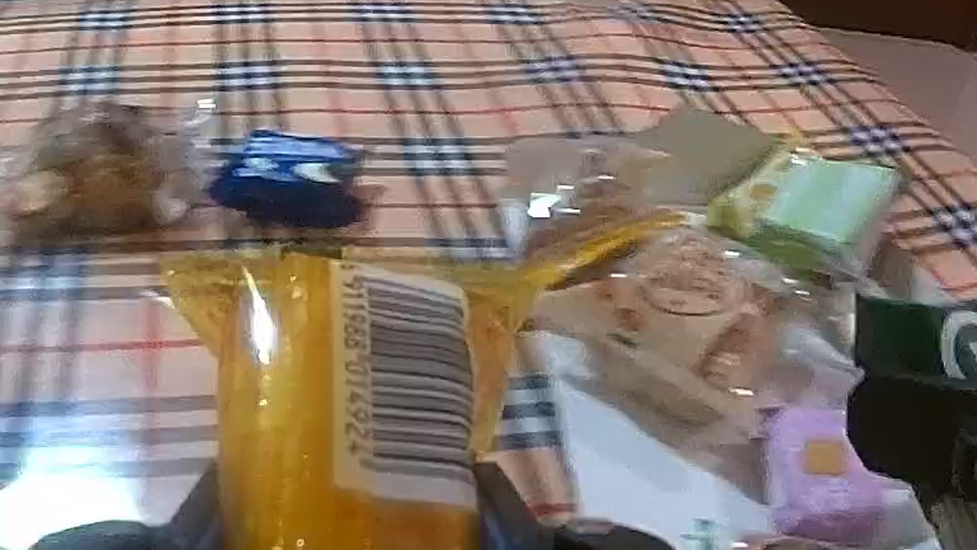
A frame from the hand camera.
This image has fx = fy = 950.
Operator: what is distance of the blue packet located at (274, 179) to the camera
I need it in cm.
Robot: Its depth is about 42.4 centimeters.
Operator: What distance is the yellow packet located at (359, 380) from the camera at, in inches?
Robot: Roughly 5.3 inches from the viewpoint.
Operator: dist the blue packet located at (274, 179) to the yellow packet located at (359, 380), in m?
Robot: 0.298 meters
